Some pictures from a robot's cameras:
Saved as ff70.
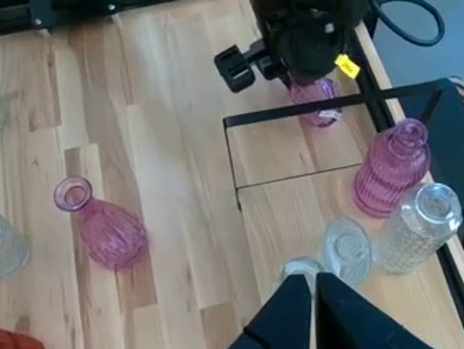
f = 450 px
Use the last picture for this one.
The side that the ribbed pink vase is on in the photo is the right.
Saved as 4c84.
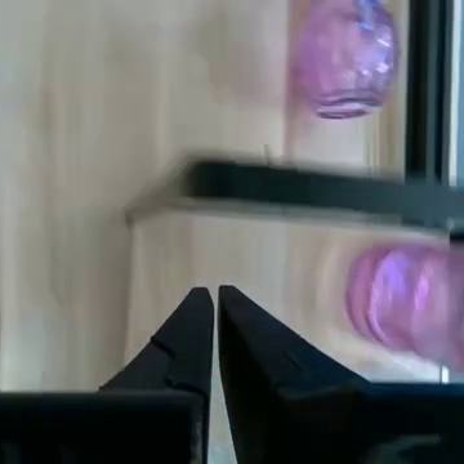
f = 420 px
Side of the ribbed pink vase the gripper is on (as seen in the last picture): left
